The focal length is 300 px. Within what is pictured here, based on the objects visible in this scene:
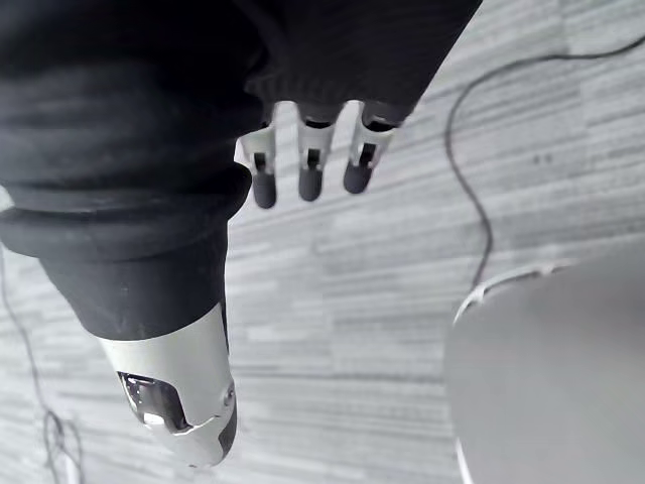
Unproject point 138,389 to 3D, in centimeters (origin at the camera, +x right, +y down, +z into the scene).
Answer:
(-3.9, 3.0, 6.7)

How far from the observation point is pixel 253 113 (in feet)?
0.202

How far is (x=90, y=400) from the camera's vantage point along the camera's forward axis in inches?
44.83

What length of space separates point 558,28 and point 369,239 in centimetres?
45.8

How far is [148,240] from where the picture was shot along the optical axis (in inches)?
2.15

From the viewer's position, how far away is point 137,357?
0.065 metres

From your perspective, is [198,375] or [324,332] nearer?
[198,375]

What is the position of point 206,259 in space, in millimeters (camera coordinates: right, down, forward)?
(-25, 2, 68)

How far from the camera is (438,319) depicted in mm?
560

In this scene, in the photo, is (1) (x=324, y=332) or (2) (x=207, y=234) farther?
(1) (x=324, y=332)

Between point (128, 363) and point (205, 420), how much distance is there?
0.026m

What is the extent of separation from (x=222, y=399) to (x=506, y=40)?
27.01 inches

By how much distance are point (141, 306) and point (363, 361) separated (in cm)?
62.3

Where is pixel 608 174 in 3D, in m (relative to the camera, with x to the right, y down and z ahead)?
(0.436, -0.115, 0.448)

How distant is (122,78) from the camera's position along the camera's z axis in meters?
0.041

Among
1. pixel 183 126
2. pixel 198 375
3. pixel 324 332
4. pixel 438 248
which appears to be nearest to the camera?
pixel 183 126

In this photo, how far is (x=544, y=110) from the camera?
48.7 centimetres

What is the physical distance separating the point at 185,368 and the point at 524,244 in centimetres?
56.7

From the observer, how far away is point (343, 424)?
64.7cm

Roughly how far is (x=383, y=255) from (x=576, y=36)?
463 millimetres

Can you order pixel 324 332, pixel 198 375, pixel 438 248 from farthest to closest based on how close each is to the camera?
pixel 324 332 → pixel 438 248 → pixel 198 375

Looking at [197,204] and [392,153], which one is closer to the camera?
[197,204]

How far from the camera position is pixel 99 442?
1.102m
